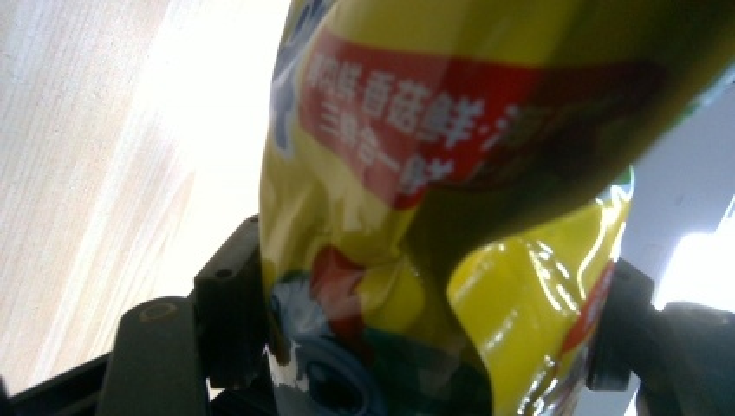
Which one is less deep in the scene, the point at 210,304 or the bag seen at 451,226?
The bag seen at 451,226.
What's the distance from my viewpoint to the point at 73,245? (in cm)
18.3 centimeters.
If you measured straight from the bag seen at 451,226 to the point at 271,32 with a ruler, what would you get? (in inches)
10.1 inches.
